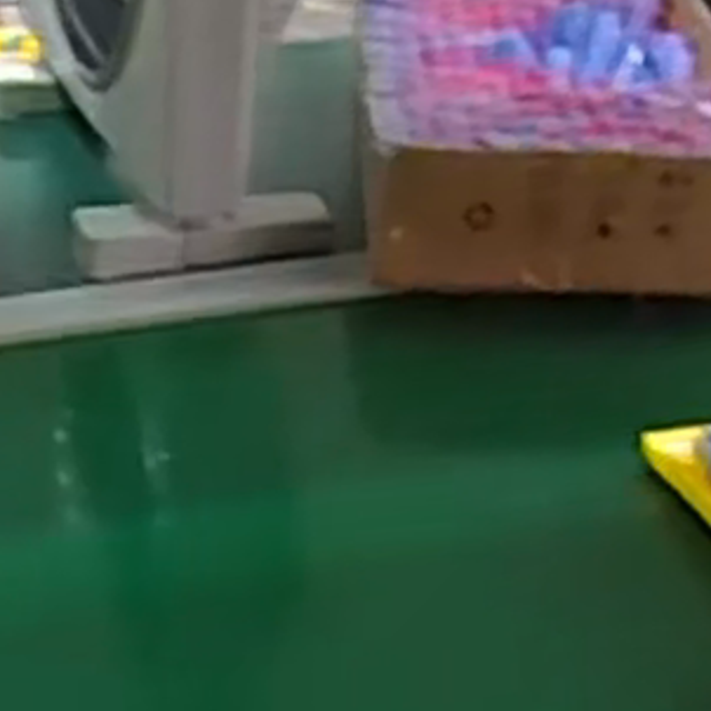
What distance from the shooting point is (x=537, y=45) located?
3.739ft

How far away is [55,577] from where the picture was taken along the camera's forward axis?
3.768 feet

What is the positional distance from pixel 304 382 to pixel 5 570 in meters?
0.271

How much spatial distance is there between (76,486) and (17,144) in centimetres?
23.6

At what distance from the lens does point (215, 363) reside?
1.043 meters

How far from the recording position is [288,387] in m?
1.043

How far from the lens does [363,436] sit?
3.361 ft

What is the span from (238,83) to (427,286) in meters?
0.145

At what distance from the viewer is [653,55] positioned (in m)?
1.138

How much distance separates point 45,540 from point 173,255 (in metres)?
0.292

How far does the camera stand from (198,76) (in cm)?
89.0

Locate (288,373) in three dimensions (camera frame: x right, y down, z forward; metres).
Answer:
(-0.041, 0.011, 1.045)

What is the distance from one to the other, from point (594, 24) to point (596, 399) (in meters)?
0.288

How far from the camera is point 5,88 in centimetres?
115.5

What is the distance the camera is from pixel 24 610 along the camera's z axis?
1150 mm

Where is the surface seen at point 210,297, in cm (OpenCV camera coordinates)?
(-8.0, -3.2, 94.6)

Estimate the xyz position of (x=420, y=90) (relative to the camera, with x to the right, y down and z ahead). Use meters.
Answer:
(0.035, -0.148, 0.987)
